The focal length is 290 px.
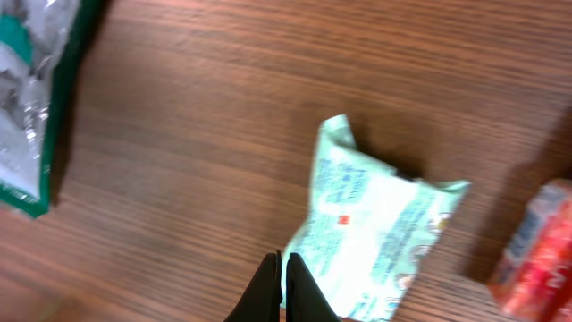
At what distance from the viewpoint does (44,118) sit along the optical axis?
7.48 inches

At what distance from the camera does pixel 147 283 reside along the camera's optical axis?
243 millimetres

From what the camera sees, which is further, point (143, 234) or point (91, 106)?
point (143, 234)

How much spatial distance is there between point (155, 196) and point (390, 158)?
162mm

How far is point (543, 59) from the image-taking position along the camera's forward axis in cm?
13.4

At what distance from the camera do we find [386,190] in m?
0.138

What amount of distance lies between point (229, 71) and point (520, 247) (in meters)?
0.184

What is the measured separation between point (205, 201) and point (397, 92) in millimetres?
141

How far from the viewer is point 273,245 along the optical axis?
0.201 metres

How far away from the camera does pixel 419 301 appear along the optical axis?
0.189 meters

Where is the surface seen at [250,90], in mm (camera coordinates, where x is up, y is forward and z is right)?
(41, 170, -19)

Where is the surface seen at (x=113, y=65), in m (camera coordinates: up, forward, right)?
(0.061, 0.185, -0.109)

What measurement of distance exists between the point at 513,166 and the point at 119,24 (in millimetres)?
238

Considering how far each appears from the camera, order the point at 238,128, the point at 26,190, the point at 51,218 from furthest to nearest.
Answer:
the point at 51,218, the point at 26,190, the point at 238,128

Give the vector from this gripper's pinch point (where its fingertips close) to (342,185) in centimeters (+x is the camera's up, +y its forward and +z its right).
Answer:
(2.2, 4.8, 3.0)

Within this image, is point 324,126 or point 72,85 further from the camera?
point 72,85

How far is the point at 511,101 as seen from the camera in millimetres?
142

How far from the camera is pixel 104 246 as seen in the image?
240 mm

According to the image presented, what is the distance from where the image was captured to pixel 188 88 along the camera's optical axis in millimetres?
178

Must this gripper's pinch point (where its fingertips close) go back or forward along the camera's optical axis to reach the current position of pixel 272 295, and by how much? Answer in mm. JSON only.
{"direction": "back", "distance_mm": 29}

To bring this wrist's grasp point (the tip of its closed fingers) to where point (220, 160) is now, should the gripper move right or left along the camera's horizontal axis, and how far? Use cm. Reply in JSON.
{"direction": "left", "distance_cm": 4.1}

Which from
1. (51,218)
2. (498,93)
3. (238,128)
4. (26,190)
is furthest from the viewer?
(51,218)

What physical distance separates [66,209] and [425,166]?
0.889 ft

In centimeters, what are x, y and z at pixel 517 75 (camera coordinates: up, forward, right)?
(4.1, 13.8, 11.3)

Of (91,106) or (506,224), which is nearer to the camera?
(506,224)

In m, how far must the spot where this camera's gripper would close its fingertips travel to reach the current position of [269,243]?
0.109

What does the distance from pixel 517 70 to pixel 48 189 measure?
311 millimetres
